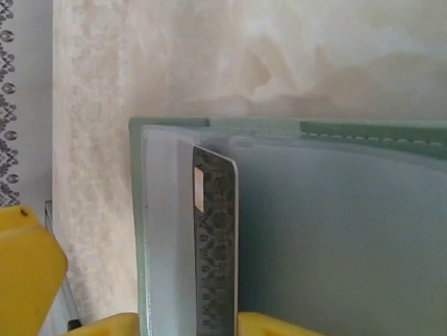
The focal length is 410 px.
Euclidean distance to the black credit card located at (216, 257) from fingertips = 1.9 centimeters
